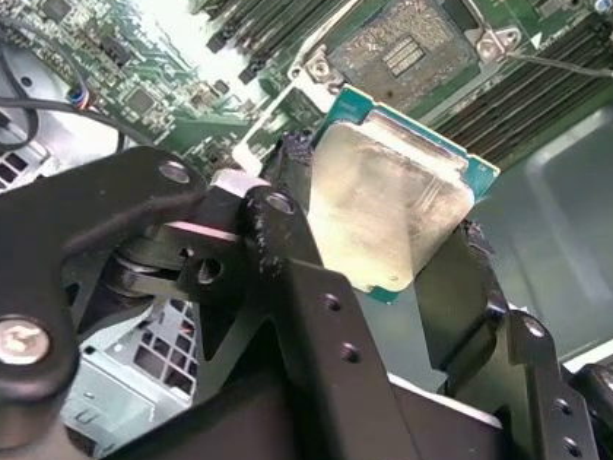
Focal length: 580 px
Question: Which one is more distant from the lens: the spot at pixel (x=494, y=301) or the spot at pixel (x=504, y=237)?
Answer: spot at pixel (x=504, y=237)

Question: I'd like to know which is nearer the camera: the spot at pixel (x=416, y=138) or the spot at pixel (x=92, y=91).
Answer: spot at pixel (x=416, y=138)

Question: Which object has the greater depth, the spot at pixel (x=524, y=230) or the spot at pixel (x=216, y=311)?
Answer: spot at pixel (x=524, y=230)

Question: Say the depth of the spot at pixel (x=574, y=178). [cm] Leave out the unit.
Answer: 28.6

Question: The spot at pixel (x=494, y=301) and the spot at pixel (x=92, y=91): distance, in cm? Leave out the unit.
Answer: 26.1

